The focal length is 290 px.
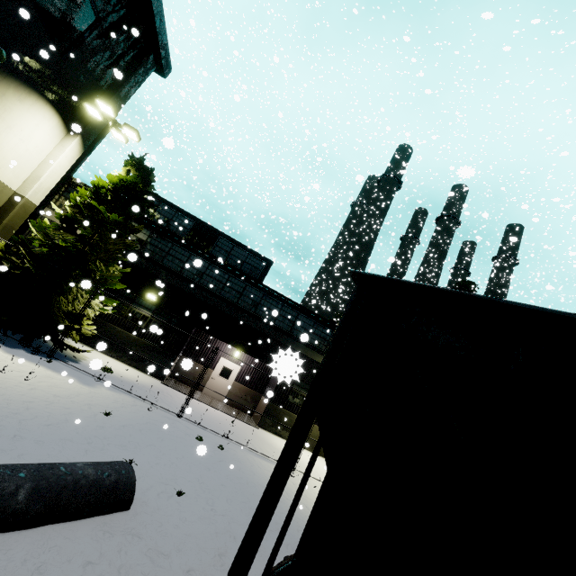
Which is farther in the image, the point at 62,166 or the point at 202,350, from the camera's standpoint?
the point at 202,350

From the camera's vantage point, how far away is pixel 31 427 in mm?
6215

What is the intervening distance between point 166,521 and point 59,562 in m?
2.06

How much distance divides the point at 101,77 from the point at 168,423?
16042 millimetres

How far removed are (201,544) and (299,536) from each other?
3.18 metres

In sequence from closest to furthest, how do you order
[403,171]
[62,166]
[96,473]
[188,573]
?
1. [188,573]
2. [96,473]
3. [403,171]
4. [62,166]

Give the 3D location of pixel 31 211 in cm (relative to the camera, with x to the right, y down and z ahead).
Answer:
(-1198, -359, 1343)

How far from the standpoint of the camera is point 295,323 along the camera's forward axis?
1886cm

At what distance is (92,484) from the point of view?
4.78 metres

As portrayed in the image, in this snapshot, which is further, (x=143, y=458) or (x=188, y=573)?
(x=143, y=458)

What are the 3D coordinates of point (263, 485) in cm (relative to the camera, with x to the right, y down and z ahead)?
(-80, 639, 932)

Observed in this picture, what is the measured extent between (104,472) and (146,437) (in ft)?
12.0

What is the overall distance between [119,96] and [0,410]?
15.4 metres

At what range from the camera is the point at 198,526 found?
5.76 m

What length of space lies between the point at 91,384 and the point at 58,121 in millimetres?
11654

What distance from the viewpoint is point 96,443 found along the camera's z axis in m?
6.87

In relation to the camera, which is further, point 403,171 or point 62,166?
point 62,166

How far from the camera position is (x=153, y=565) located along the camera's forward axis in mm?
4383

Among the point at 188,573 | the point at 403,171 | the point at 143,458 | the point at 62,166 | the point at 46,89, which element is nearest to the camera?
the point at 188,573

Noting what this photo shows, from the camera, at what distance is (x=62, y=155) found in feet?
44.2

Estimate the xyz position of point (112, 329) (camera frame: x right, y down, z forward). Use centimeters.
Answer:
(-970, 232, 1595)

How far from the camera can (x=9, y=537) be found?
12.2 feet

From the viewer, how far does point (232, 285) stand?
18.2m
